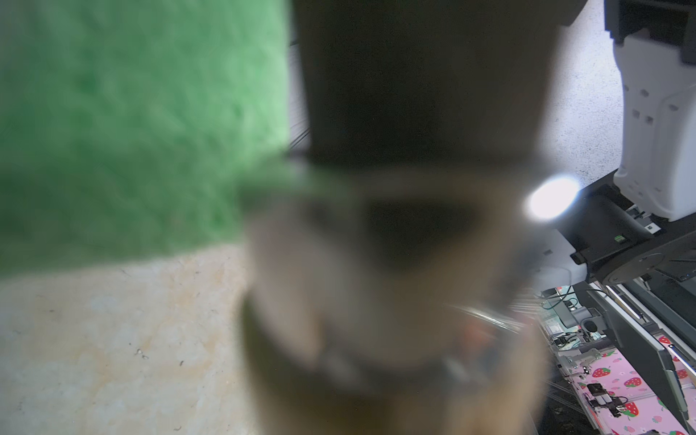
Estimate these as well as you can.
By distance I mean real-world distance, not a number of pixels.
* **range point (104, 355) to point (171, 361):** 50 mm
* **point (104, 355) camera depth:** 204 mm
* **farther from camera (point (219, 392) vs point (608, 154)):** Point (608, 154)
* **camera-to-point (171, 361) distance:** 235 mm
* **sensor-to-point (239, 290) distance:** 324 mm
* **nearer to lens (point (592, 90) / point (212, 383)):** Point (212, 383)
